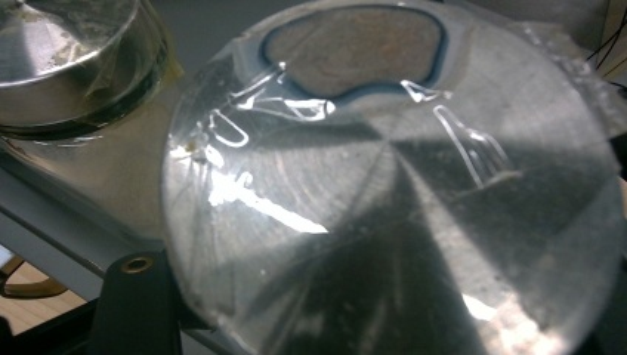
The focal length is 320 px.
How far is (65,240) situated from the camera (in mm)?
170

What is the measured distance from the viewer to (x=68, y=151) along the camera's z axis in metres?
0.121

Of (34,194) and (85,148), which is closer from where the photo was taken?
(85,148)

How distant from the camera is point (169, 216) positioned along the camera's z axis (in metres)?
0.113

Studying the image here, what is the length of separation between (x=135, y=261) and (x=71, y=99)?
68mm

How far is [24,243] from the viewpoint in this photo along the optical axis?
0.165 metres

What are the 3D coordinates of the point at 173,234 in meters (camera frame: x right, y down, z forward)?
(-0.046, 0.019, 0.107)

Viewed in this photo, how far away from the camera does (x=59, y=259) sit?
6.42 inches

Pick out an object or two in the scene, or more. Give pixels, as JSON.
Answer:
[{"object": "metal lid", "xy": [392, 200]}]

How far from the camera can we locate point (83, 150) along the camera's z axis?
0.402ft

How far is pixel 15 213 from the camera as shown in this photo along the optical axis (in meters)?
0.174

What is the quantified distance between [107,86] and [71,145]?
0.028m

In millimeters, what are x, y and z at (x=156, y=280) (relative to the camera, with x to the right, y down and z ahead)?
(-35, 23, 70)

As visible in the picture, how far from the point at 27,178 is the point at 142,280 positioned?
0.174m

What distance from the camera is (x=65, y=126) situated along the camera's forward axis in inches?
4.40
